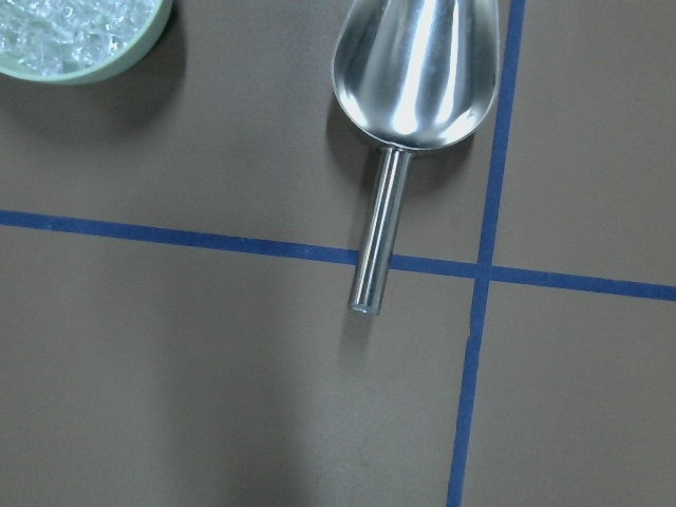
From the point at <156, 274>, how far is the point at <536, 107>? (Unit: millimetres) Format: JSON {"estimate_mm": 272}
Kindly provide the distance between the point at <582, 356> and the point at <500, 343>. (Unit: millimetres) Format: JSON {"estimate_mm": 56}
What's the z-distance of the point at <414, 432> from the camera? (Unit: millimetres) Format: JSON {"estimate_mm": 327}
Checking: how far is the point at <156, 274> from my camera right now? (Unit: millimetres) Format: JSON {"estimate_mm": 322}
